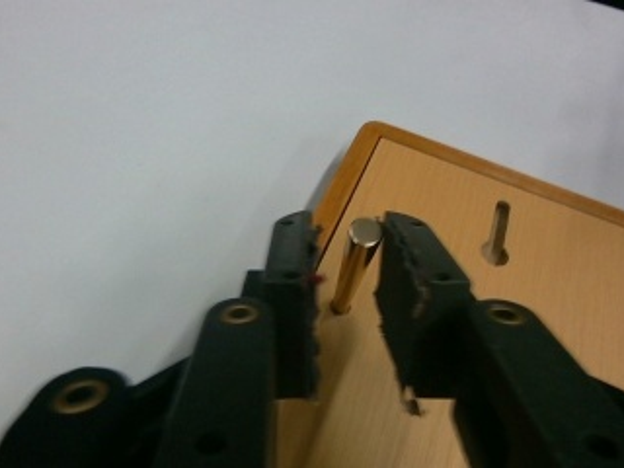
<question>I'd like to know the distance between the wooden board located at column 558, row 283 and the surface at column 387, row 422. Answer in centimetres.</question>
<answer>The real-world distance between the wooden board located at column 558, row 283 and the surface at column 387, row 422 is approximately 7.5 centimeters.</answer>
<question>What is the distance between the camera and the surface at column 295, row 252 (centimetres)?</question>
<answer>The estimated depth of the surface at column 295, row 252 from the camera is 8.2 centimeters.</answer>
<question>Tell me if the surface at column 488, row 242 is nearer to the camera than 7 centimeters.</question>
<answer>No.</answer>
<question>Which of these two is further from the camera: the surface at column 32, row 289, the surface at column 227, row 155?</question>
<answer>Measured from the camera, the farther of the surface at column 32, row 289 and the surface at column 227, row 155 is the surface at column 227, row 155.</answer>
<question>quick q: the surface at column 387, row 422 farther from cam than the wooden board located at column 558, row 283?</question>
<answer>No.</answer>
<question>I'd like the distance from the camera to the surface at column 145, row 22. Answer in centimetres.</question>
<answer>The estimated depth of the surface at column 145, row 22 from the camera is 23.5 centimeters.</answer>
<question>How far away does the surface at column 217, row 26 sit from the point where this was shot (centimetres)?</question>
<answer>In camera coordinates, the surface at column 217, row 26 has a depth of 23.9 centimeters.</answer>
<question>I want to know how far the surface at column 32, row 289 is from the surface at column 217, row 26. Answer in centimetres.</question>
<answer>The actual distance between the surface at column 32, row 289 and the surface at column 217, row 26 is close to 17.4 centimeters.</answer>
